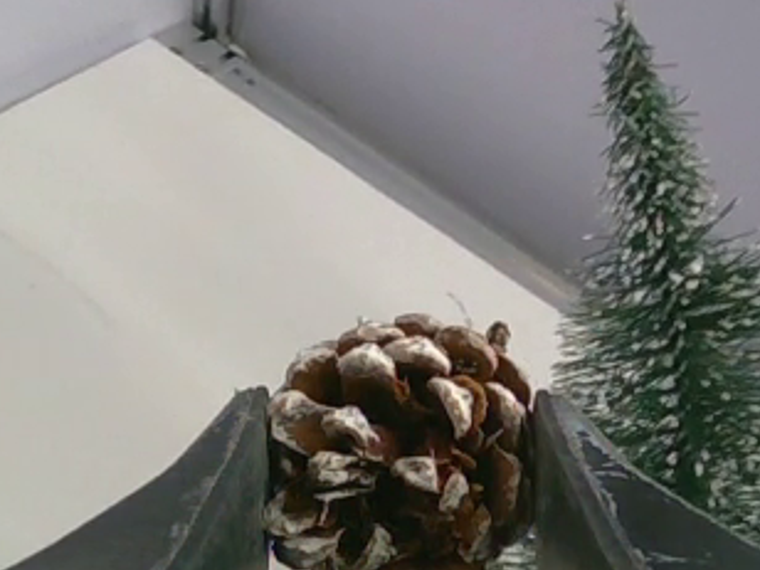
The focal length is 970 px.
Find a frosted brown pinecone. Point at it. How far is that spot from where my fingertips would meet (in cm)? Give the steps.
Where the fingertips would meet: pixel (410, 420), depth ≈ 14.9 cm
Frosted brown pinecone: pixel (403, 455), depth ≈ 12.9 cm
Ahead = object depth - fingertip depth = 12.9 - 14.9 = -2.0 cm
Right of the fingertips ≈ -0.1 cm
Down from the fingertips ≈ 0.2 cm
Straight-line distance = √(ahead² + right² + down²) = √((-2.0)² + (-0.1)² + 0.2²) = 2.0 cm
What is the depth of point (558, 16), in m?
0.66
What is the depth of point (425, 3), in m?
0.72
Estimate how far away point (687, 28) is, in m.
0.61
